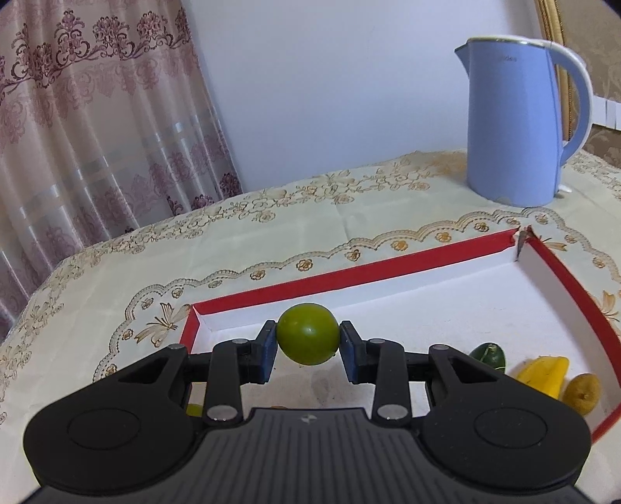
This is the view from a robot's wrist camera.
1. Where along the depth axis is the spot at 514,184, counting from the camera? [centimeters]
30.8 centimeters
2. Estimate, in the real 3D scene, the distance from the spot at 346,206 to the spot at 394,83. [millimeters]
780 millimeters
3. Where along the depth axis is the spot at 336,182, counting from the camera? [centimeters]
48.5 centimeters
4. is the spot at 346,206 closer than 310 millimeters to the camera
Nope
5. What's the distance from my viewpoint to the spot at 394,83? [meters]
0.886 meters
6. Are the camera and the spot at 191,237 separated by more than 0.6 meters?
Nope
